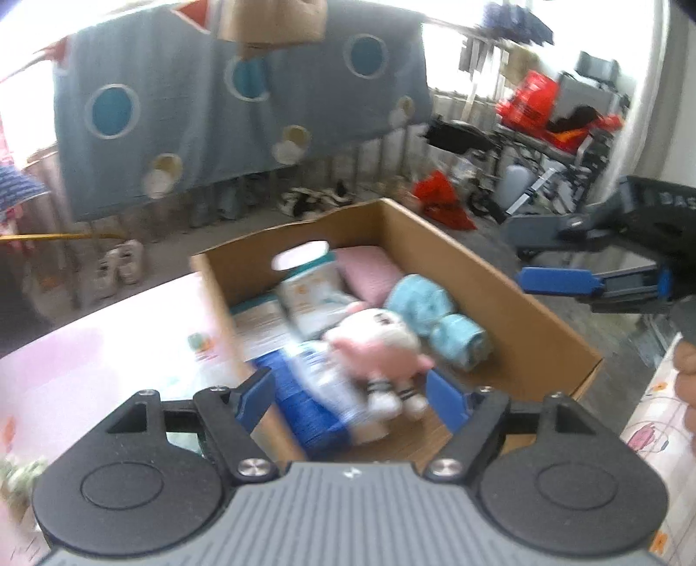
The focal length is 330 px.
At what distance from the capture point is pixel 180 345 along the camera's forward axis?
1.336 feet

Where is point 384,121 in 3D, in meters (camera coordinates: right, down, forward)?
(0.153, -0.844, 1.407)

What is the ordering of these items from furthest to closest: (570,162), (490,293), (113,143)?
(570,162) > (113,143) > (490,293)

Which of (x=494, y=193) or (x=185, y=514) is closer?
(x=185, y=514)

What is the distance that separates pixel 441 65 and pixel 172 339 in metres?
1.790

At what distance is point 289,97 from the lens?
1.141 metres

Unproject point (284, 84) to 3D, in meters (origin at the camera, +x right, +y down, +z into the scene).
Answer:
(-0.277, -0.859, 1.097)

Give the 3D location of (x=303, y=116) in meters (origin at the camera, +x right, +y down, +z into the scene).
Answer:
(-0.209, -0.765, 1.222)

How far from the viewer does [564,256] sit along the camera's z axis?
1338 mm

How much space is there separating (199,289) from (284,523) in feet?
1.646

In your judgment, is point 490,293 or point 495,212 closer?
point 490,293

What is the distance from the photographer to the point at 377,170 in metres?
1.637

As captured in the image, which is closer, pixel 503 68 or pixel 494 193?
pixel 494 193

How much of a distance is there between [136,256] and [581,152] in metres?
1.945

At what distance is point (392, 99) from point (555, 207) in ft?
2.995

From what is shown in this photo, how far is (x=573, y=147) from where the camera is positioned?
108.9 centimetres

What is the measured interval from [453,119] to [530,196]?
88.2 cm

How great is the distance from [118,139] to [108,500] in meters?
1.363

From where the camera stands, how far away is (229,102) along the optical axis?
104.8 centimetres

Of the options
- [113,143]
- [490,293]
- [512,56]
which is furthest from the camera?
[512,56]

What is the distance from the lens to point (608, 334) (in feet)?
3.417

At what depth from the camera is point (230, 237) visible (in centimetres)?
135.2

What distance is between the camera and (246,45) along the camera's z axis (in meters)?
0.749
